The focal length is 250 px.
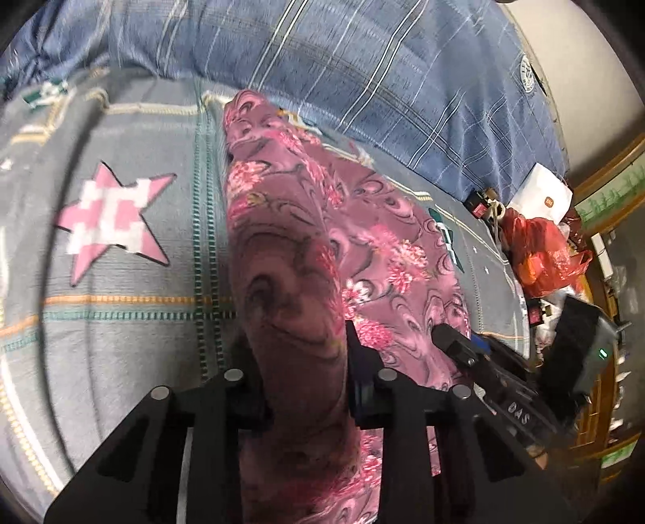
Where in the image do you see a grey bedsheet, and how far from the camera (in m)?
(121,306), 0.101 m

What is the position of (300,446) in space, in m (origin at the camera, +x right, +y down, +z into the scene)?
(-0.004, 0.066, 0.072)

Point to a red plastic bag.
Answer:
(536, 250)

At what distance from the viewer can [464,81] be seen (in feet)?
0.887

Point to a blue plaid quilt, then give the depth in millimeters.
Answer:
[363,61], 246 millimeters

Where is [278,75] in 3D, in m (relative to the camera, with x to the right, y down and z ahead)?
(-0.042, -0.240, 0.246)

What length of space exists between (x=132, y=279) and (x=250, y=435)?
99 mm

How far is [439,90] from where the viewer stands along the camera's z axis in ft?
0.939

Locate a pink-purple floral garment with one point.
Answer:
[363,226]

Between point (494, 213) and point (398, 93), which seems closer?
point (398, 93)

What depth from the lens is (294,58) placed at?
0.230 m

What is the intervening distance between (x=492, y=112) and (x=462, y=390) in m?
0.509

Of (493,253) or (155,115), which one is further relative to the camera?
(493,253)

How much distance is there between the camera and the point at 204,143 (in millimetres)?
173

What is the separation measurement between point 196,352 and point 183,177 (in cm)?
11.8

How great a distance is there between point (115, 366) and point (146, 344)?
0.024 meters

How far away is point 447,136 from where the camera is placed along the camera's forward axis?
35.3 centimetres

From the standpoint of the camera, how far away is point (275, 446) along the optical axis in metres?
0.071

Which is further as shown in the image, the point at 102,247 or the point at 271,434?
the point at 102,247

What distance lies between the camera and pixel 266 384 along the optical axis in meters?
0.078

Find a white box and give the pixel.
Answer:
[544,194]

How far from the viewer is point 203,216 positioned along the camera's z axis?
0.147 metres
